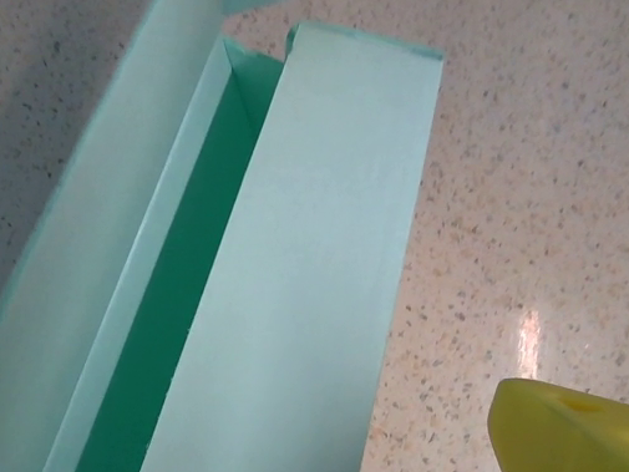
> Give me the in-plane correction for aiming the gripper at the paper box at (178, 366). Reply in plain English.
1.4 cm to the left and 0.4 cm up in the tool frame.
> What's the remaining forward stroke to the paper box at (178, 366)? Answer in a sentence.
The paper box at (178, 366) is 0.5 cm ahead.
